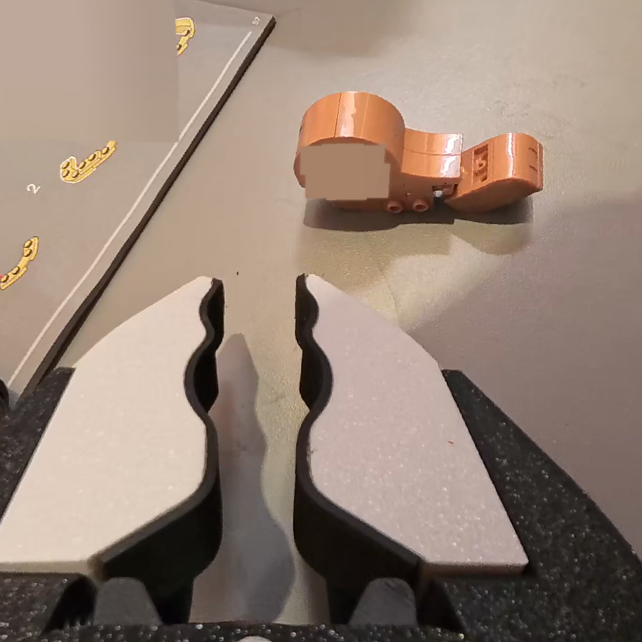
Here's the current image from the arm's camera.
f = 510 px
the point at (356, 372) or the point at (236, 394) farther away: point at (236, 394)
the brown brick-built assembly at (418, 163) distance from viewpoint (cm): 15.4
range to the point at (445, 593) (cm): 6.2
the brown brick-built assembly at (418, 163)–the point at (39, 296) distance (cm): 13.8
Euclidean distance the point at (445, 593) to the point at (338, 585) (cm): 1.9
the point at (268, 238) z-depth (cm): 17.6
